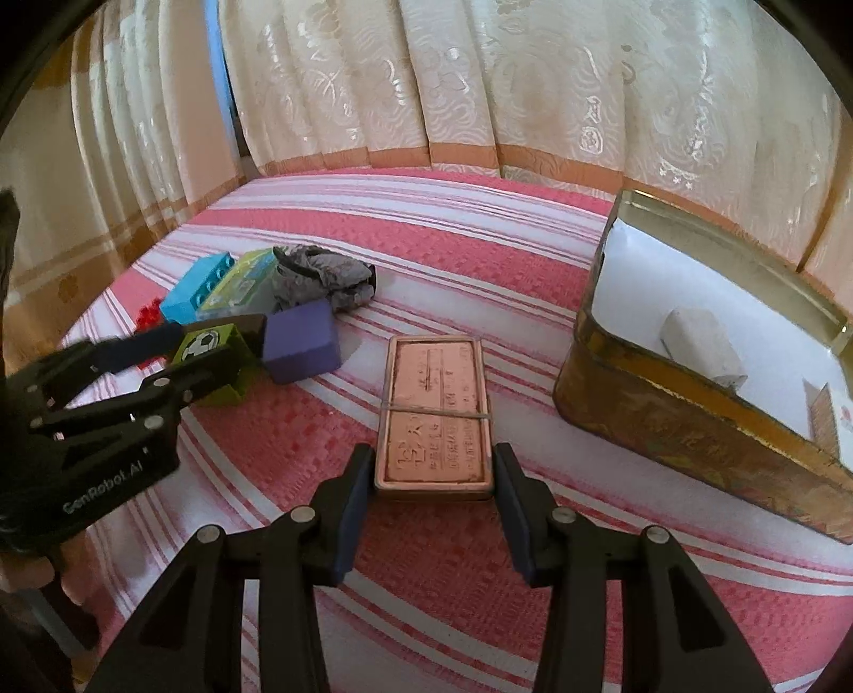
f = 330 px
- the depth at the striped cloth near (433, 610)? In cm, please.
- Roughly 9.2 cm.
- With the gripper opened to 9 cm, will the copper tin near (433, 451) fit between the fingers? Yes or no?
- Yes.
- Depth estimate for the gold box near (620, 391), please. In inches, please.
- Estimated at 4.2 in.
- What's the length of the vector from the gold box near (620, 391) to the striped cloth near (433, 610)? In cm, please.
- I'd say 10.4 cm.
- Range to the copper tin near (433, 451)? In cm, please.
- About 11.5 cm from the camera.
